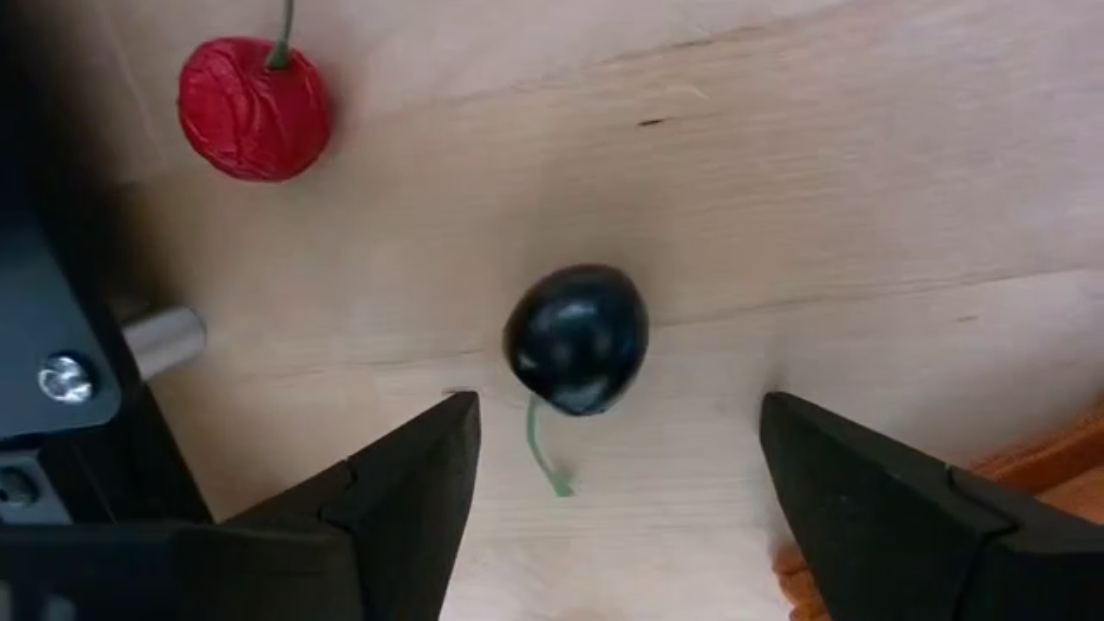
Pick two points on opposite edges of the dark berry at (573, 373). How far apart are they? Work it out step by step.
True size ~ 2.3 cm
Edge pixels: (504, 336), (618, 398)
Apparent size = sqrt((618 - 504)**2 + (398 - 336)**2) = 130 px
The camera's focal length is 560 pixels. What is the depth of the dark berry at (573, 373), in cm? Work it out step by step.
Depth = focal length * true size / apparent size = 560 * 2.3 / 130 = 9.9 cm
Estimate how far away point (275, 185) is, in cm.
10.7
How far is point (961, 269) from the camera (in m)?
0.096
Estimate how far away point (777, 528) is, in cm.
12.1
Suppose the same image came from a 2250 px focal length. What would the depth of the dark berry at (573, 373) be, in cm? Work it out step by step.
Depth = focal length * true size / apparent size = 2250 * 2.3 / 130 = 39.8 cm
